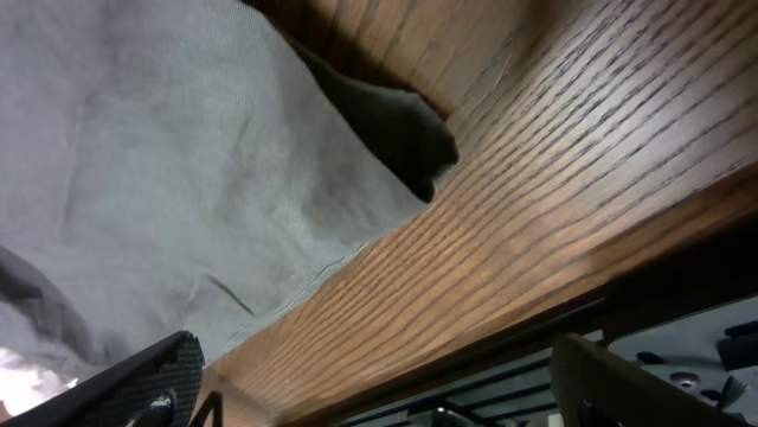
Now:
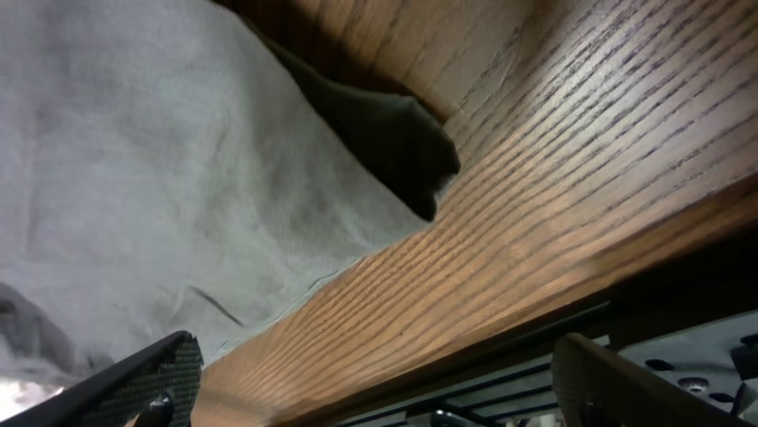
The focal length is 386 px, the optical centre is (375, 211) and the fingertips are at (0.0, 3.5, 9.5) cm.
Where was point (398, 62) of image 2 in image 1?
[405, 61]
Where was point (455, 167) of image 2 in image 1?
[454, 158]
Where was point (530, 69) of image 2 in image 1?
[523, 69]
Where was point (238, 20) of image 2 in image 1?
[264, 19]
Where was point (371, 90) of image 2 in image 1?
[379, 85]
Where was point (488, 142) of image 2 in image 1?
[486, 138]
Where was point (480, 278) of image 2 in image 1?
[480, 272]
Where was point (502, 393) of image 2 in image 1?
[502, 391]
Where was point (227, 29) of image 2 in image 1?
[255, 26]
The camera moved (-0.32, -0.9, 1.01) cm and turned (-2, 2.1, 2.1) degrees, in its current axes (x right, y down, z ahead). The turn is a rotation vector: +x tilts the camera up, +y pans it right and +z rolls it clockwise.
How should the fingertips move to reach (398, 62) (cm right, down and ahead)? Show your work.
Same point in image 1: (405, 61)
Lens distortion: small
Without the rotation = (405, 61) rotated by (2, -2.1, -2.1) degrees = (385, 45)
Shift in y = 45 - 62 = -17 px
Pixels from centre = 45 - 211 = -166 px
Depth = (focal length * move down - pixels from centre * move ahead) / shift = (386 * (-0.9) - (-166) * 1.01) / (-17) = (-347.4 - (-167.66)) / (-17) = -179.74 / (-17) = 10.6 cm
Right of the camera = (x - centre x) * depth / focal length = (398 - 375) * 10.6 / 386 = 0.6 cm
Down from the camera = (y - centre y) * depth / focal length = (62 - 211) * 10.6 / 386 = -4.1 cm
Offset = (right, down, depth) - fingertips = (0.6, -4.1, 10.6) - (0.0, 3.5, 9.5) = (0.6, -7.6, 1.1) cm
If I closed now, would that point be between the fingertips? no
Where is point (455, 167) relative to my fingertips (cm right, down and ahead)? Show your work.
Same point in image 1: (454, 158)
Lens distortion: small
Without the rotation = (454, 158) rotated by (2, -2.1, -2.1) degrees = (438, 142)
Shift in y = 142 - 167 = -25 px
Pixels from centre = 142 - 211 = -69 px
Depth = (focal length * move down - pixels from centre * move ahead) / shift = (386 * (-0.9) - (-69) * 1.01) / (-25) = (-347.4 - (-69.69)) / (-25) = -277.71 / (-25) = 11.1 cm
Right of the camera = (x - centre x) * depth / focal length = (455 - 375) * 11.1 / 386 = 2.3 cm
Down from the camera = (y - centre y) * depth / focal length = (167 - 211) * 11.1 / 386 = -1.3 cm
Offset = (right, down, depth) - fingertips = (2.3, -1.3, 11.1) - (0.0, 3.5, 9.5) = (2.3, -4.8, 1.6) cm
If I closed now, would that point be between the fingertips? no
